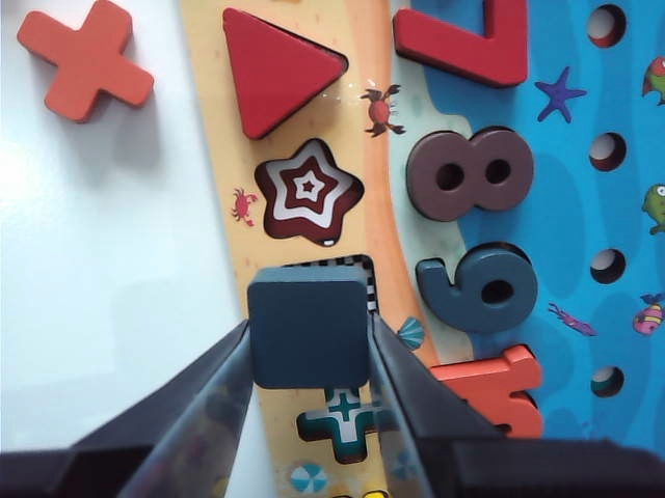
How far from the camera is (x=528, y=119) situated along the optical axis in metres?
0.160

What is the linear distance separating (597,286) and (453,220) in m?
0.063

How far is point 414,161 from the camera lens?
154mm

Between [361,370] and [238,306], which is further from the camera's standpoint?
[238,306]

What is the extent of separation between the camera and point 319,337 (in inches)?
4.42

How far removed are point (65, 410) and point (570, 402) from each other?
187 mm

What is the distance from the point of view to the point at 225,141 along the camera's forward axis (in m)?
0.157

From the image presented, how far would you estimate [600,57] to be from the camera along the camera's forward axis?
0.513 ft

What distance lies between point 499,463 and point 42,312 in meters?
0.160

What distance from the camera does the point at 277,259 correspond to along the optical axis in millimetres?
167

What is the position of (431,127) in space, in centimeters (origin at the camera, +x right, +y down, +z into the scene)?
(3.1, -4.0, 15.8)

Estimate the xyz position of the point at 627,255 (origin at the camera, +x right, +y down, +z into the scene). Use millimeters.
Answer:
(105, 3, 173)

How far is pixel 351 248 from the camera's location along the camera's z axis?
0.167m

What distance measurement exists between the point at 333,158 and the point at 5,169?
10.1 centimetres

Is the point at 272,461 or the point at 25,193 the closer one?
the point at 25,193

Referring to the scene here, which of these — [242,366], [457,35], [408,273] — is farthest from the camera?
[408,273]

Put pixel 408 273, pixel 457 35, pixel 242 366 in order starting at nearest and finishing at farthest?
pixel 242 366 < pixel 457 35 < pixel 408 273

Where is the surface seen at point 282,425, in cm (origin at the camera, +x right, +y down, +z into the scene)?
(-2.2, 6.9, 18.3)

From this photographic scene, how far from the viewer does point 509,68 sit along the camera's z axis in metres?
0.150

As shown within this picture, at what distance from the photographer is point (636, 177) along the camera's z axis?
0.166 metres

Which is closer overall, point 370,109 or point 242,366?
point 242,366

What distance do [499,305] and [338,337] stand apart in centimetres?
7.9

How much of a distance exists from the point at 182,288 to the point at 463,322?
0.100m
